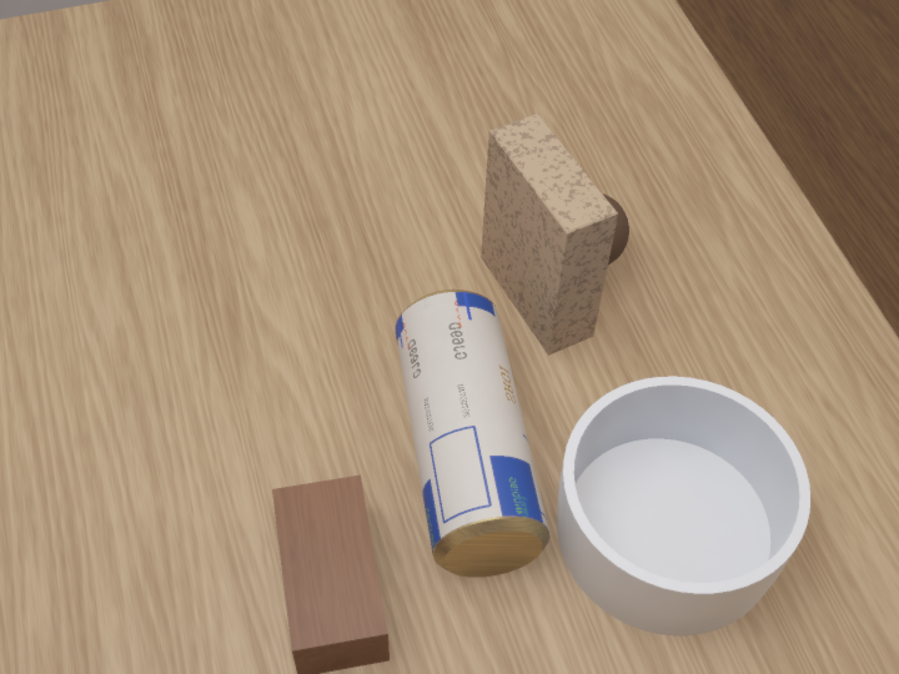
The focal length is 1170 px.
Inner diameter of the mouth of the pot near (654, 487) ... 99 millimetres
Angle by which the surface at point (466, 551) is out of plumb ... 0°
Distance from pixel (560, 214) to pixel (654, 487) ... 140 millimetres
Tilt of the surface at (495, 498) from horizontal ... 4°
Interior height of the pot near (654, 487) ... 46 millimetres
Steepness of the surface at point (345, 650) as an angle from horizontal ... 90°
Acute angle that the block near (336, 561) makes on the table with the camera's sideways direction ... 79°
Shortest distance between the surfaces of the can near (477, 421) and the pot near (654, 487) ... 7 millimetres
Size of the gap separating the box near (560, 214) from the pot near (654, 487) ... 59 millimetres
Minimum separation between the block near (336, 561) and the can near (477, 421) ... 26 millimetres
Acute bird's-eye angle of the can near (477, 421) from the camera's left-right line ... 81°
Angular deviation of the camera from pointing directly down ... 36°
